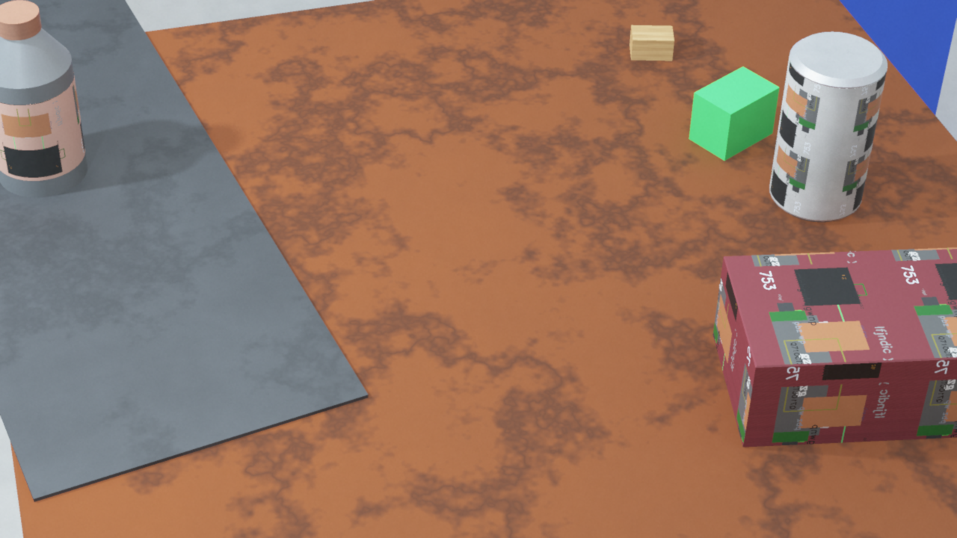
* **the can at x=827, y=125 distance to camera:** 1.23 metres
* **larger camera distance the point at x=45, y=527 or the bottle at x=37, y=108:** the bottle at x=37, y=108
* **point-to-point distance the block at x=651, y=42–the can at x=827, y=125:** 0.24 metres
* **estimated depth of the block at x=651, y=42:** 1.44 metres
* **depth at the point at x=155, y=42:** 1.45 metres
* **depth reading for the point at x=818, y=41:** 1.25 metres
